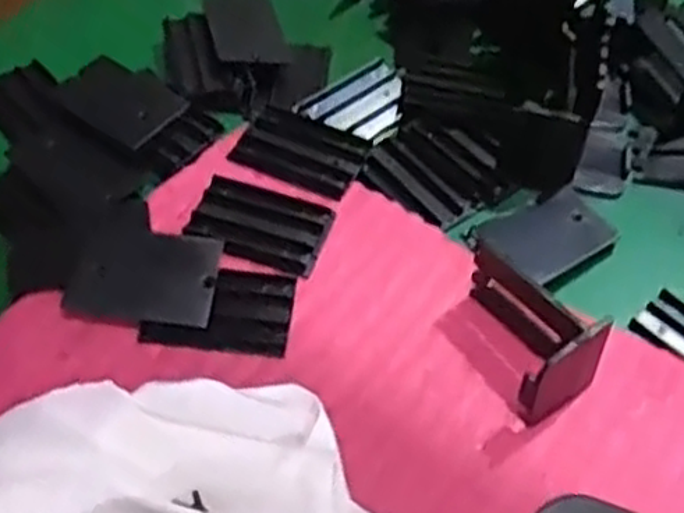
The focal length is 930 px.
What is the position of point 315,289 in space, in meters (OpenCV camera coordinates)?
(-0.010, 0.013, 0.358)

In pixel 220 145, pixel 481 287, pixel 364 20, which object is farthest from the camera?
pixel 364 20

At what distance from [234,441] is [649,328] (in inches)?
6.59

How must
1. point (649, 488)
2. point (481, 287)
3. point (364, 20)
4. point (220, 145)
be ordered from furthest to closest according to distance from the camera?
point (364, 20), point (220, 145), point (481, 287), point (649, 488)

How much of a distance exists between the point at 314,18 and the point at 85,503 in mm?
266

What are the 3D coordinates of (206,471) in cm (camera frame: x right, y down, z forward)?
(-4.4, 7.0, 30.3)

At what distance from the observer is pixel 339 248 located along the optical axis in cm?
37.0

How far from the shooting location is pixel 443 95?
1.432 ft

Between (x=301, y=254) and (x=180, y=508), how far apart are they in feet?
0.366

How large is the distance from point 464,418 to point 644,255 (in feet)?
0.375

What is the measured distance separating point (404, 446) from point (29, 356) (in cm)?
13.7

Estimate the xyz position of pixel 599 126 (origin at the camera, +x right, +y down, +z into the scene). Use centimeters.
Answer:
(11.8, -6.0, 42.5)

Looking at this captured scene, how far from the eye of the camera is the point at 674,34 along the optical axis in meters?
0.435

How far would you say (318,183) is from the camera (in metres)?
0.389

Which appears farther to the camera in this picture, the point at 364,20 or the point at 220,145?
the point at 364,20

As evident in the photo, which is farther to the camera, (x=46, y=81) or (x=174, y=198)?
(x=46, y=81)

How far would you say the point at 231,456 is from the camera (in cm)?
30.5

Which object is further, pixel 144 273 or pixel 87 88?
pixel 87 88

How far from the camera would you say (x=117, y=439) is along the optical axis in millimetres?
307

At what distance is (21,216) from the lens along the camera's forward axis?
37.3cm

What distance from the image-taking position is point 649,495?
31.1 centimetres

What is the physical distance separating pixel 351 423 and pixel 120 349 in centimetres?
8.8

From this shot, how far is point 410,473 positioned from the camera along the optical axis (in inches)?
12.39
